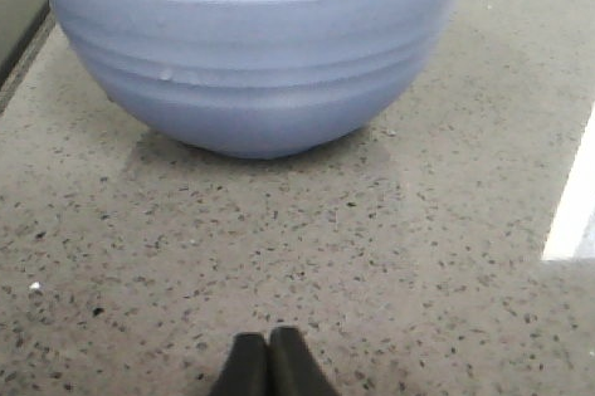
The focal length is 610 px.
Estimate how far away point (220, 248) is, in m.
0.192
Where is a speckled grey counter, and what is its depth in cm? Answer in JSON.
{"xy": [244, 245], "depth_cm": 19.3}
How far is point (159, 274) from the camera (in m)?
0.183
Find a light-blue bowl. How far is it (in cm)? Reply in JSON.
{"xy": [254, 33], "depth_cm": 16.8}
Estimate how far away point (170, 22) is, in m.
0.163
